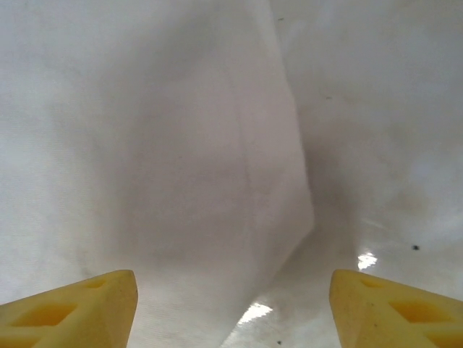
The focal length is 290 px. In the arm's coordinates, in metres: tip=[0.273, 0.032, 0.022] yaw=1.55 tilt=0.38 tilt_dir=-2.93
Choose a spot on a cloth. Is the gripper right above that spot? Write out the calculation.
Cloth: at (152, 161)
Spot straight below the gripper: (236, 267)
Error right in the picture: about -0.032 m
Error up in the picture: about 0.040 m
Picture right, in the arm's axes = (cos(yaw), sin(yaw)) = (cos(1.55), sin(1.55)) = (0.021, 1.000)
Picture up, in the arm's axes = (-sin(yaw), cos(yaw)) = (-1.000, 0.021)
Move = error right * picture right + error up * picture up = -0.032 * (0.021, 1.000) + 0.040 * (-1.000, 0.021) = (-0.041, -0.031) m
Target = tip + move = (0.273, 0.032) + (-0.041, -0.031) = (0.232, 0.001) m
Length of the move = sqrt((-0.041)^2 + (-0.031)^2) = 0.051 m
Lined up (within 0.02 m)? 0.051 >= 0.02, so no
